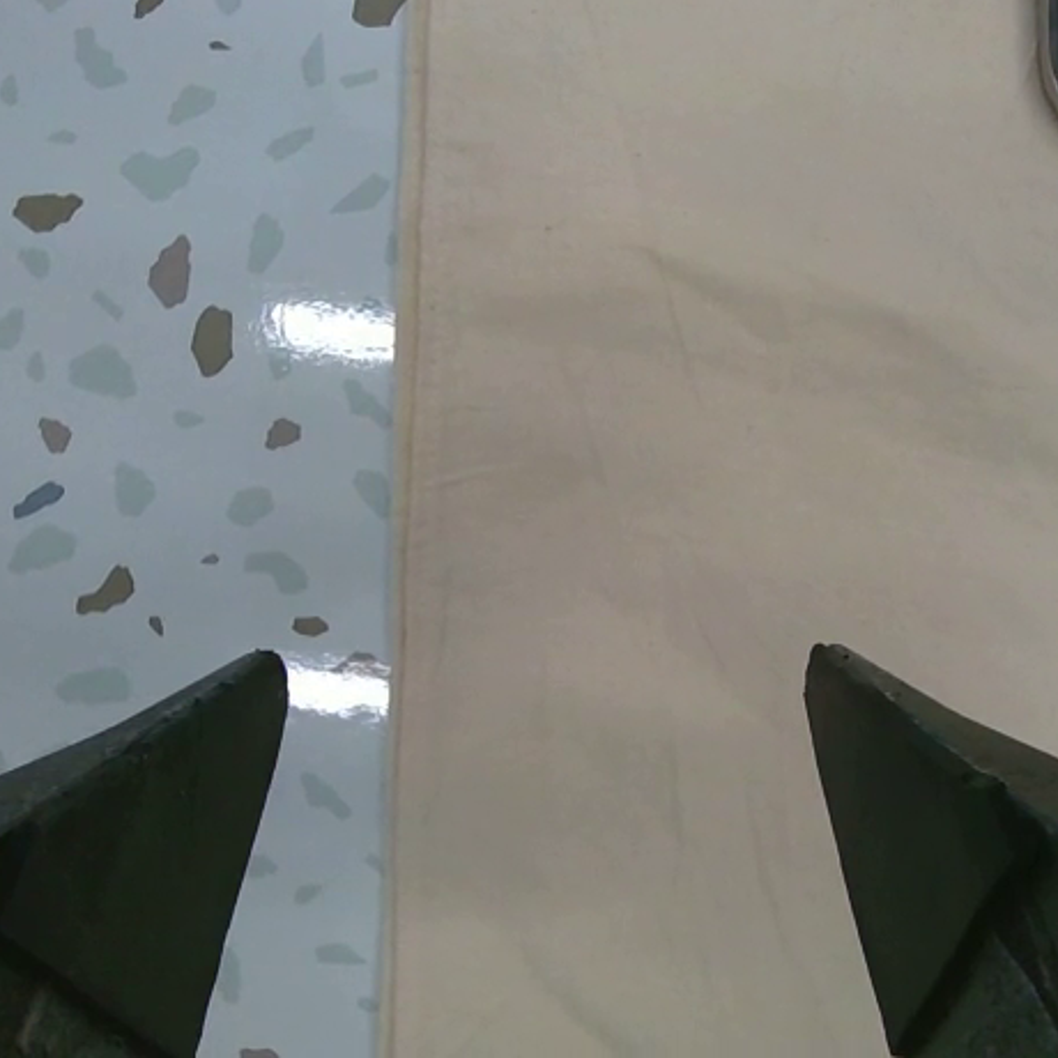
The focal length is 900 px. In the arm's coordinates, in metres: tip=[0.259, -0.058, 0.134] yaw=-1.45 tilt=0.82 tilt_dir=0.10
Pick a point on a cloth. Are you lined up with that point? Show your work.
Cloth: at (794, 346)
Spot straight below the gripper: (551, 584)
Error right in the image ≈ 0.072 m
Error up in the image ≈ 0.072 m
Image right, in the arm's axes = (cos(yaw), sin(yaw)) = (cos(-1.45), sin(-1.45)) = (0.121, -0.993)
Image up, in the arm's axes = (-sin(yaw), cos(yaw)) = (0.993, 0.121)
Move = error right · image right + error up · image up = 0.072 · (0.121, -0.993) + 0.072 · (0.993, 0.121) = (0.080, -0.063) m
New position = tip + move = (0.259, -0.058) + (0.080, -0.063) = (0.339, -0.121) m
Distance to move = √(0.080² + (-0.063)²) = 0.102 m
Lined up (within 0.02 m)? 0.102 ≥ 0.02, so no
